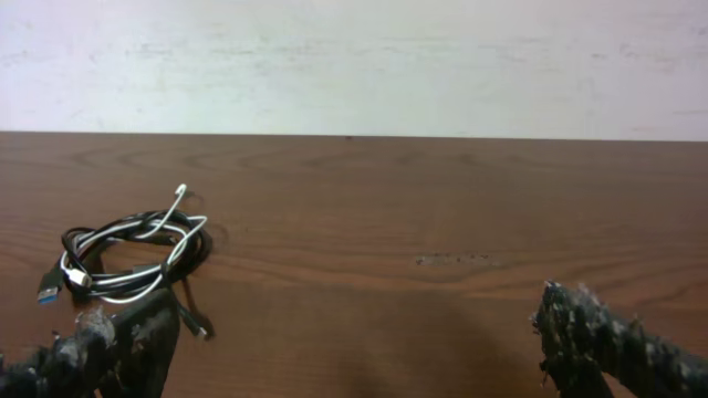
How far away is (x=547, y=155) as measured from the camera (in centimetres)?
53.9

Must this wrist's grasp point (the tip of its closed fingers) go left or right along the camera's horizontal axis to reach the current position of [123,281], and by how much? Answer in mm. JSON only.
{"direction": "left", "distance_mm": 202}

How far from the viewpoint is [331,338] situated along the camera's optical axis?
0.282 meters

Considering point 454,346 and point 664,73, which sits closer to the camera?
point 454,346

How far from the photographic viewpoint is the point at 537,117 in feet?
1.874

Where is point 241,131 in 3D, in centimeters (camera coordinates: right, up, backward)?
(-19.4, 11.9, -64.0)

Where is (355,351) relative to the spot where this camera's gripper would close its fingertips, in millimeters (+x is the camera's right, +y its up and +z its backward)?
(4, -82, -178)

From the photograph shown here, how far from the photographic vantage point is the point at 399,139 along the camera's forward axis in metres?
0.600

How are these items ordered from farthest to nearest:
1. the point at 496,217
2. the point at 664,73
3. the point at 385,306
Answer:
the point at 664,73
the point at 496,217
the point at 385,306

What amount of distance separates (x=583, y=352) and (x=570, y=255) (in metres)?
0.325

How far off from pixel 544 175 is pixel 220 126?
20.79 inches

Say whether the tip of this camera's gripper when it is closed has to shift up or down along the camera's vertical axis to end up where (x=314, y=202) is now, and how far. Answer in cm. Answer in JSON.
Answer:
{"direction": "up", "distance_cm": 2.8}

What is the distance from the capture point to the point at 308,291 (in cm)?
32.4

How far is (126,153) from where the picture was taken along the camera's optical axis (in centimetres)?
59.1

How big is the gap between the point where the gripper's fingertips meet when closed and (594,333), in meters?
0.055

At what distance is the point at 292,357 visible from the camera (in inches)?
10.60

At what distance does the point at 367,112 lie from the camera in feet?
1.957

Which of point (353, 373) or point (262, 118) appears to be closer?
point (353, 373)

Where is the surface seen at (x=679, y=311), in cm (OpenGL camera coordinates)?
(27.0, -9.3, -29.2)

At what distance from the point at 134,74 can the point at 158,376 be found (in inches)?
26.14

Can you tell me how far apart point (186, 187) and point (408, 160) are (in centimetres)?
31.6

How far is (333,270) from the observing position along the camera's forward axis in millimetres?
347

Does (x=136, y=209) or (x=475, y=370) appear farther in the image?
(x=136, y=209)

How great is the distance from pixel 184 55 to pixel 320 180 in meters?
0.322

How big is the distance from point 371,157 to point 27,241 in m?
0.437

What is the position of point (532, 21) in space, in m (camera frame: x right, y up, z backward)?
(0.257, 0.248, -0.502)

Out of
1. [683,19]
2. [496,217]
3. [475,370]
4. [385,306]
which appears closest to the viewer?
[475,370]
